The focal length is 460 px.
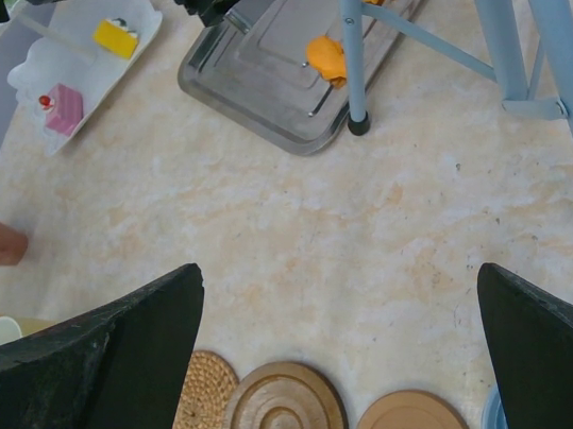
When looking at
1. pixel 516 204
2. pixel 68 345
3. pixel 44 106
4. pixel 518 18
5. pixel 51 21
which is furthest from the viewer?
pixel 51 21

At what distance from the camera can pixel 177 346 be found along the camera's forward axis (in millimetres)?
129

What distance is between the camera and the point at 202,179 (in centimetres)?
51.7

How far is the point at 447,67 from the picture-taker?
0.39m

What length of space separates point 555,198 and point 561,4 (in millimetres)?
192

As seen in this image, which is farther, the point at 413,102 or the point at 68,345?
the point at 413,102

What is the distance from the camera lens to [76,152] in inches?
26.32

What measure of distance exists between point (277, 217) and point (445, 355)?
0.657ft

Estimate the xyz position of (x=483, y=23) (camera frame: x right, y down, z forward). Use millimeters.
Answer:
(112, -110, 248)

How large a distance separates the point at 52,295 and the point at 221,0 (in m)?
0.43

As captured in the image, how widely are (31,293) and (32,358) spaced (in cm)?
61.4

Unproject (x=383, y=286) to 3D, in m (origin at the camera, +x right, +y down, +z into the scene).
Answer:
(0.079, 0.058, 0.366)

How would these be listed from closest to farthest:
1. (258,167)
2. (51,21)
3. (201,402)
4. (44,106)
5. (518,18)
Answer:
(518,18)
(201,402)
(258,167)
(44,106)
(51,21)

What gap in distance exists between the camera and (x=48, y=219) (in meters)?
0.65

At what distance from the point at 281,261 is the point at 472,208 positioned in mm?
178

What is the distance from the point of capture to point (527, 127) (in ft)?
1.10

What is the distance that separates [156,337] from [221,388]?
1.070 ft

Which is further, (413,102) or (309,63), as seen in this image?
(309,63)

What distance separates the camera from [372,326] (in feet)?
1.18

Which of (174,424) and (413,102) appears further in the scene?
(174,424)

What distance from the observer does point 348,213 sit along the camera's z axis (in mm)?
403

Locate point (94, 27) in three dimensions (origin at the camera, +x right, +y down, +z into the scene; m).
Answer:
(-0.284, -0.281, 0.727)

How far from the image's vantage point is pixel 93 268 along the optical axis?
22.55 inches
